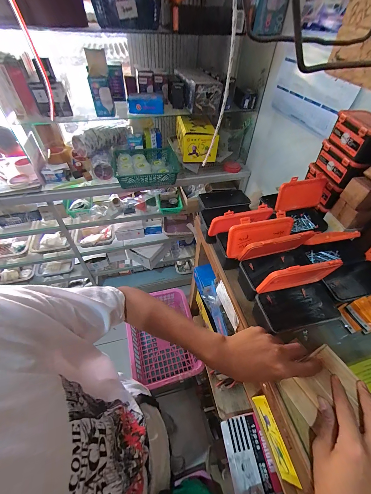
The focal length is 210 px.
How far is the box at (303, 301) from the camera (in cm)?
37.4
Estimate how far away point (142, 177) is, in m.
0.96
